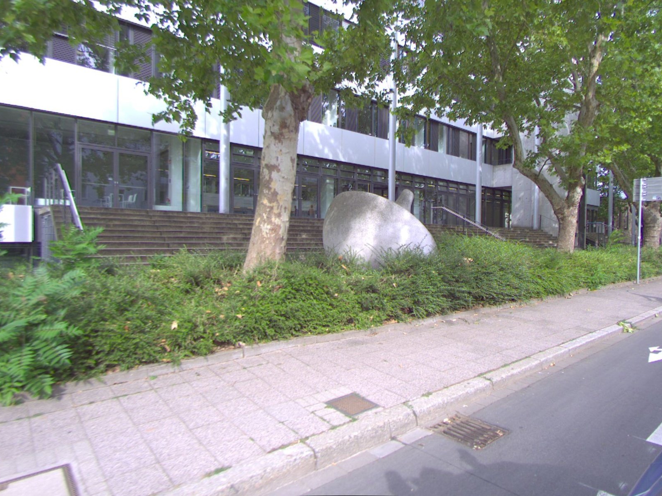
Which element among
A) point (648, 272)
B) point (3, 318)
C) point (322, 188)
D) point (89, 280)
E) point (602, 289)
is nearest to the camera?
point (3, 318)

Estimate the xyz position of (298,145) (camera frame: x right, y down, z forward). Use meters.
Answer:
(-0.44, -1.36, 5.63)

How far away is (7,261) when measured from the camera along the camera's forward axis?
4.71 m

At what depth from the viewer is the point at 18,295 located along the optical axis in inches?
135

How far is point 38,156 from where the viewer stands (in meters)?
21.1

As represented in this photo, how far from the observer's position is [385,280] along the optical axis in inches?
259

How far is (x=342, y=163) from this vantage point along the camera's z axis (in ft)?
87.2

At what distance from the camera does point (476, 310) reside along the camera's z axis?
7599 millimetres

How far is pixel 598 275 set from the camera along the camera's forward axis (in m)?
11.1

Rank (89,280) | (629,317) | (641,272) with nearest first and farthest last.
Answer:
(89,280) → (629,317) → (641,272)

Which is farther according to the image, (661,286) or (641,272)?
(641,272)

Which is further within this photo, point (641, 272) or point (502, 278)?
point (641, 272)

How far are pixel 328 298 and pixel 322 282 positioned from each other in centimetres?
24

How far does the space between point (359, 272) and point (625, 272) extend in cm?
1088

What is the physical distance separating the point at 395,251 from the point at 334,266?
118cm

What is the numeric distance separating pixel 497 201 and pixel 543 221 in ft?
25.9

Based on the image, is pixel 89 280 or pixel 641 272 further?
pixel 641 272

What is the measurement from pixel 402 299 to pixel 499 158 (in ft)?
102

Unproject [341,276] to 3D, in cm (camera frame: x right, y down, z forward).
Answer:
(15, 39, 581)

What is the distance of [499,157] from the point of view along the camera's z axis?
33459 millimetres

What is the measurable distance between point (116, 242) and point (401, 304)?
7.24 m

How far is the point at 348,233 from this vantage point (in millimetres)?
7624

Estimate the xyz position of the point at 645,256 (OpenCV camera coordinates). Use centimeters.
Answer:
(1262, 31, 1594)
